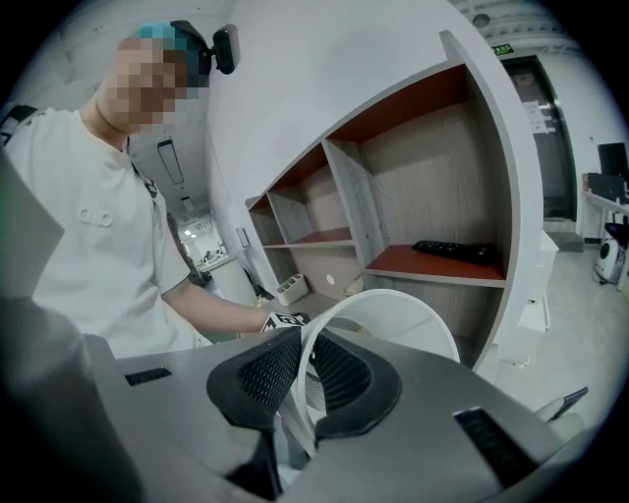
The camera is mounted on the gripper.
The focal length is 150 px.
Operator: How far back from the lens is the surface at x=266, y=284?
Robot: Looks like 1.799 metres.
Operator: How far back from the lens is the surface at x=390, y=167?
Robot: Looks like 0.294 metres.
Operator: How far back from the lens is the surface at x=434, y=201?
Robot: Looks like 0.254 metres.
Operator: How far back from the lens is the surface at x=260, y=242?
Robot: Looks like 0.811 metres.
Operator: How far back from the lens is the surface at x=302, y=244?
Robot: Looks like 0.472 metres.
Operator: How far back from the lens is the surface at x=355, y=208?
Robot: Looks like 0.296 metres.
